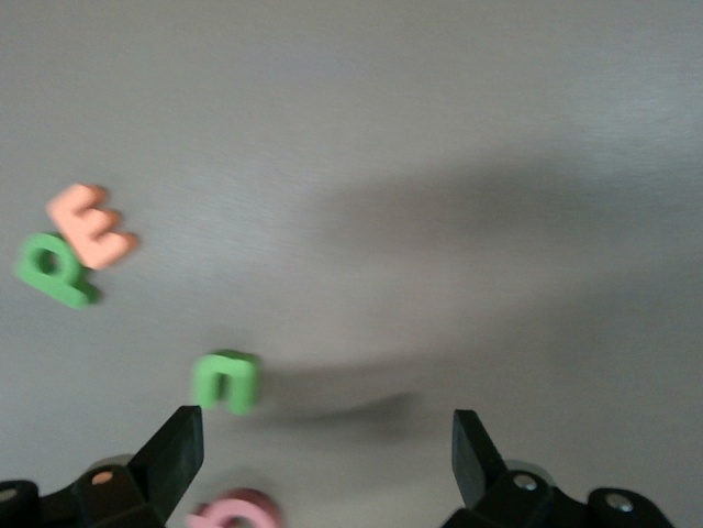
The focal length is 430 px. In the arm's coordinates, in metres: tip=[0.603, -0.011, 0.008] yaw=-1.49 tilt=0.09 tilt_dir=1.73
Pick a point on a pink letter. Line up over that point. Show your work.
Pink letter: pixel (236, 512)
Spot straight below the gripper: (333, 414)
Gap right in the image ~ -0.043 m
Gap up in the image ~ -0.043 m
Image right, in the arm's axes = (cos(yaw), sin(yaw)) = (cos(-1.49), sin(-1.49)) = (0.081, -0.997)
Image up, in the arm's axes = (-sin(yaw), cos(yaw)) = (0.997, 0.081)
Move = gap right * image right + gap up * image up = -0.043 * (0.081, -0.997) + (-0.043) * (0.997, 0.081) = (-0.046, 0.039) m
New position = tip + move = (0.603, -0.011) + (-0.046, 0.039) = (0.557, 0.028) m
Distance to move = sqrt((-0.046)**2 + 0.039**2) = 0.060 m
Already lined up (within 0.02 m)? 0.060 >= 0.02, so no
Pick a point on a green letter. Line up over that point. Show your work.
Green letter: pixel (225, 380)
Spot straight below the gripper: (333, 414)
Gap right in the image ~ -0.046 m
Gap up in the image ~ 0.014 m
Image right, in the arm's axes = (cos(yaw), sin(yaw)) = (cos(-1.49), sin(-1.49)) = (0.081, -0.997)
Image up, in the arm's axes = (-sin(yaw), cos(yaw)) = (0.997, 0.081)
Move = gap right * image right + gap up * image up = -0.046 * (0.081, -0.997) + 0.014 * (0.997, 0.081) = (0.010, 0.047) m
New position = tip + move = (0.603, -0.011) + (0.010, 0.047) = (0.613, 0.036) m
Distance to move = sqrt(0.010**2 + 0.047**2) = 0.048 m
Already lined up (within 0.02 m)? 0.048 >= 0.02, so no
